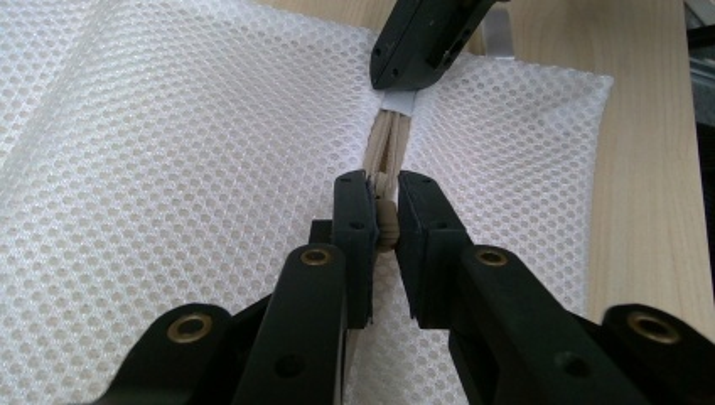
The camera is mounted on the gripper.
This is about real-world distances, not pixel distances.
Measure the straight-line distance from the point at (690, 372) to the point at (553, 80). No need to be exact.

117 millimeters

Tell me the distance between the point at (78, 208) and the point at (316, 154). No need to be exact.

76 millimeters

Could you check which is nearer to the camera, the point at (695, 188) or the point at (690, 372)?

the point at (690, 372)

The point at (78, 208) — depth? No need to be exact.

112 millimeters

